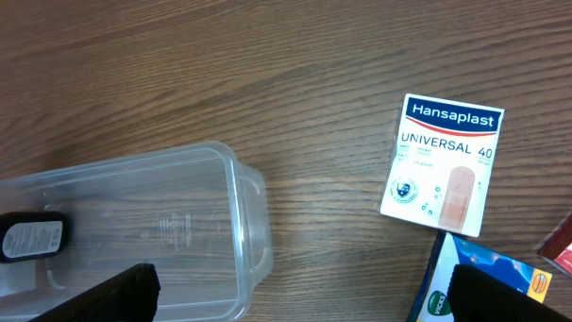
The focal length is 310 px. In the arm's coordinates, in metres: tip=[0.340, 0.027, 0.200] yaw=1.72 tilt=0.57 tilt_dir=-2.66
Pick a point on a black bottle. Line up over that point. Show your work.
Black bottle: pixel (34, 231)
Going straight down, the gripper lands at: (343, 226)
Error right in the picture ≈ -0.323 m
Error up in the picture ≈ -0.009 m
Picture right, in the arm's axes = (cos(yaw), sin(yaw)) = (cos(1.72), sin(1.72)) = (-0.149, 0.989)
Picture up, in the arm's axes = (-sin(yaw), cos(yaw)) = (-0.989, -0.149)
Move = error right × picture right + error up × picture up = -0.323 × (-0.149, 0.989) + (-0.009) × (-0.989, -0.149) = (0.057, -0.318) m
Target = tip + move = (0.340, 0.027) + (0.057, -0.318) = (0.397, -0.291) m
Distance to move = √(0.057² + (-0.318)²) = 0.323 m
Lined up before moving (within 0.02 m)? 0.323 ≥ 0.02, so no
